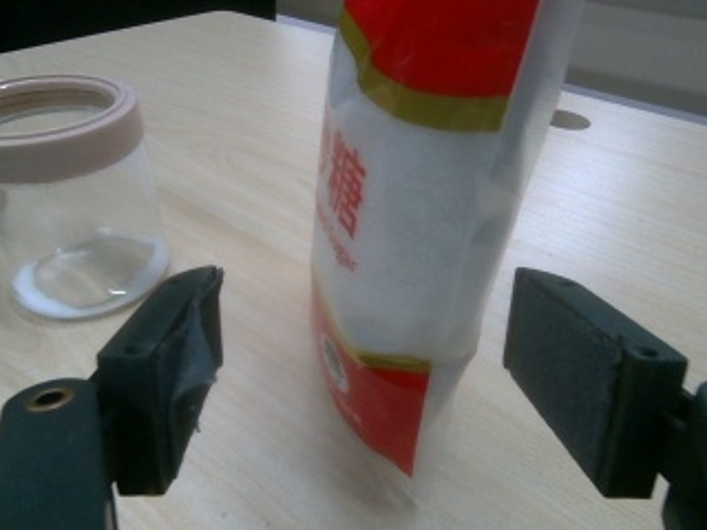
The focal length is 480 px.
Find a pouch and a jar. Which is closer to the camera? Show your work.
Pouch: pixel (416, 221), depth ~ 11.3 cm
Jar: pixel (56, 199), depth ~ 19.2 cm
Depths: 11.3 < 19.2
Closer: pouch
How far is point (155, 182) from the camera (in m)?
0.337
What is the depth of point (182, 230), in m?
0.293
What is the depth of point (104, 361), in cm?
6.7
